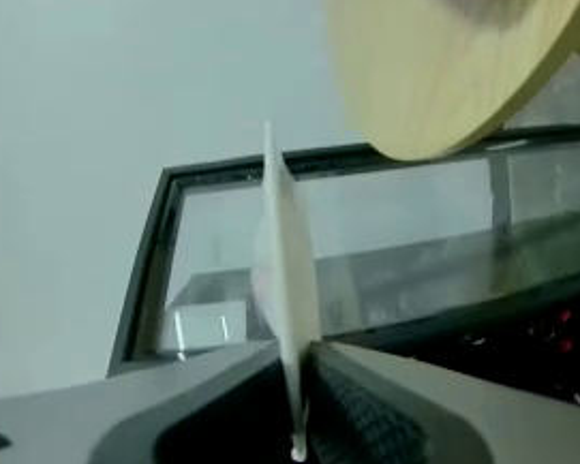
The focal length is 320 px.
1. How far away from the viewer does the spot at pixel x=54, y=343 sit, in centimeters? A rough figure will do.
97 cm
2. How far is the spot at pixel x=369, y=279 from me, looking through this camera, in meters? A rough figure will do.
0.42 m
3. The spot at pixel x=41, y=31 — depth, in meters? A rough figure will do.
0.77 m
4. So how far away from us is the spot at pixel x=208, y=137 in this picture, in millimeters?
872 mm
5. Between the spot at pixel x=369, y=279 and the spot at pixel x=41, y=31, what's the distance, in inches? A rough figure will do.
47 in
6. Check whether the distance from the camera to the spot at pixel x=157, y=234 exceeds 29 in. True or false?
false
